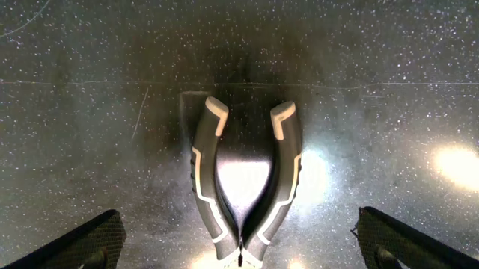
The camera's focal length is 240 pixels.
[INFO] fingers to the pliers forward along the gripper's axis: 2.2 cm
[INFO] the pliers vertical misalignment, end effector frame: down: 4.2 cm
